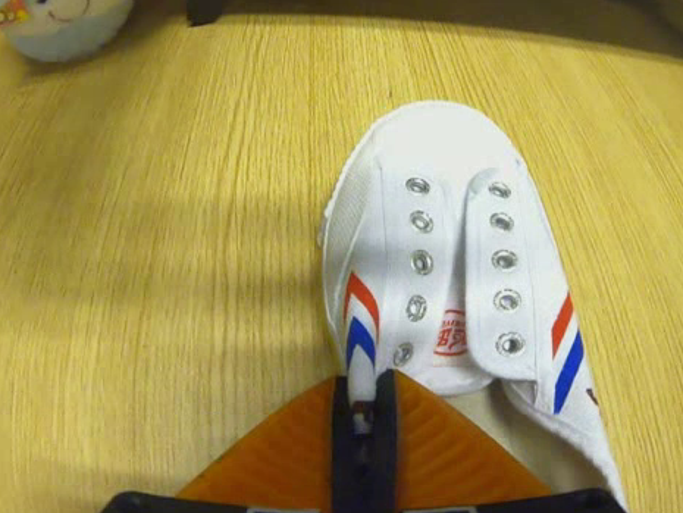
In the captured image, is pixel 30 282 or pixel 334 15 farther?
pixel 334 15

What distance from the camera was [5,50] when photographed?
0.884 feet

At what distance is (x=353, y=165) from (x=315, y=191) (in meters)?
0.045

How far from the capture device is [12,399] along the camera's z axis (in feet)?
0.538

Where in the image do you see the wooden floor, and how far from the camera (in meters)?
(56, 272), 0.195 meters

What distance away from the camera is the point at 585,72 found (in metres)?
0.296

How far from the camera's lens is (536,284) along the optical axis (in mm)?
153

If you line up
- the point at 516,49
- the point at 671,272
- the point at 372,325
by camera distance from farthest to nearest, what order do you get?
1. the point at 516,49
2. the point at 671,272
3. the point at 372,325

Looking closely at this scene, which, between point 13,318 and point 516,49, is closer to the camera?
point 13,318

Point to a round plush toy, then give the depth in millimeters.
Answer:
(68,0), 213 millimeters

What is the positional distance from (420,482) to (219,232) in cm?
15.8

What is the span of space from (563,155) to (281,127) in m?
0.167

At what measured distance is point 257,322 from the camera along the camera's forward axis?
195mm

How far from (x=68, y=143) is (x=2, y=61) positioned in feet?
0.467

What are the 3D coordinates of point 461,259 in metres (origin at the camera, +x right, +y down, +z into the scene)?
(0.043, 0.002, 0.163)

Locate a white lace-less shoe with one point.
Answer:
[451,227]

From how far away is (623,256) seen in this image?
220mm

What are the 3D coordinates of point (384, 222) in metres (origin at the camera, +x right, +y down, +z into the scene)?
(0.015, -0.014, 0.168)

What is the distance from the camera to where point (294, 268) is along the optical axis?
209 mm

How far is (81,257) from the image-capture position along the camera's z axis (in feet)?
0.657
